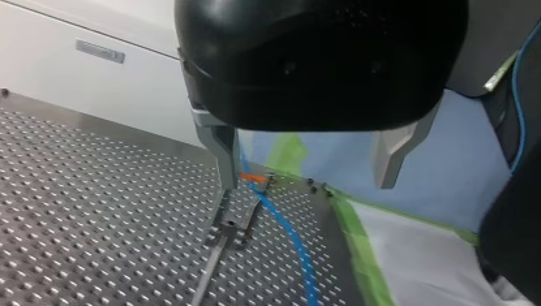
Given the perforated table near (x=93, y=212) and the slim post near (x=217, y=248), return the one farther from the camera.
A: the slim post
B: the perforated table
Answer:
B
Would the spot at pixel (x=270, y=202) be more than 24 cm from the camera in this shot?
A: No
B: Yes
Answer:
B
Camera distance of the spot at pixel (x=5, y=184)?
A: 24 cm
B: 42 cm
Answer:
B
